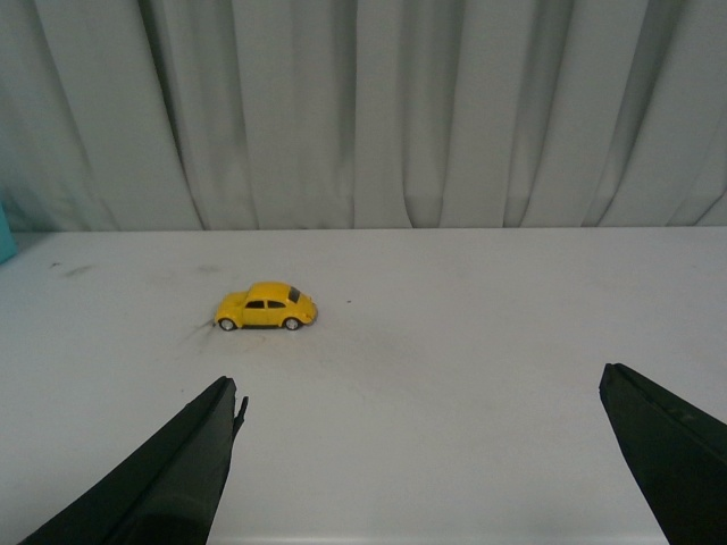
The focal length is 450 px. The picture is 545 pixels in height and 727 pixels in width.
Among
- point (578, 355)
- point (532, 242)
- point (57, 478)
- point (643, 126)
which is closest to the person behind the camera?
point (57, 478)

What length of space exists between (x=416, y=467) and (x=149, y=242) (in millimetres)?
554

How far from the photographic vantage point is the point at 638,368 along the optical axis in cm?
47.2

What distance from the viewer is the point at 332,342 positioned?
0.511 metres

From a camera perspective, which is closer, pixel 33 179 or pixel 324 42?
pixel 324 42

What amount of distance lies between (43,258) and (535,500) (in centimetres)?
73.7

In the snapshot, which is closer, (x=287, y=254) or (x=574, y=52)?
(x=574, y=52)

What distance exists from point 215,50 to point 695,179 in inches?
27.21

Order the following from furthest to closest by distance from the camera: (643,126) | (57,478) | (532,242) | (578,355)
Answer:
(532,242), (643,126), (578,355), (57,478)

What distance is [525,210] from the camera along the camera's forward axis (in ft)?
2.278

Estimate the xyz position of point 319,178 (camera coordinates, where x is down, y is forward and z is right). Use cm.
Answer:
(-14.2, 64.7, -6.3)

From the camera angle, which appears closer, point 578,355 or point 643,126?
point 578,355

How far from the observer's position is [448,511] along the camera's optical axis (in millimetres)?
338

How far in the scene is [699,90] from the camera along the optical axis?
57.5 centimetres

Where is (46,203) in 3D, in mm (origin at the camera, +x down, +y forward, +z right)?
(-114, 686, -487)

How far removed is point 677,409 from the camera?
81 millimetres

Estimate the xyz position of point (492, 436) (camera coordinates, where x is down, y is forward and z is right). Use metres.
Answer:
(0.140, 0.398, 0.114)

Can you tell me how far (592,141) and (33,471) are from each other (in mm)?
724

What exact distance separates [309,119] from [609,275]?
47.6 centimetres

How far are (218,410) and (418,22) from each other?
0.566 meters

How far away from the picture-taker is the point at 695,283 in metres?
0.619

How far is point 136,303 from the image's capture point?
1.910 feet

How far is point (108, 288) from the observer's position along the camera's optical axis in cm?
61.2
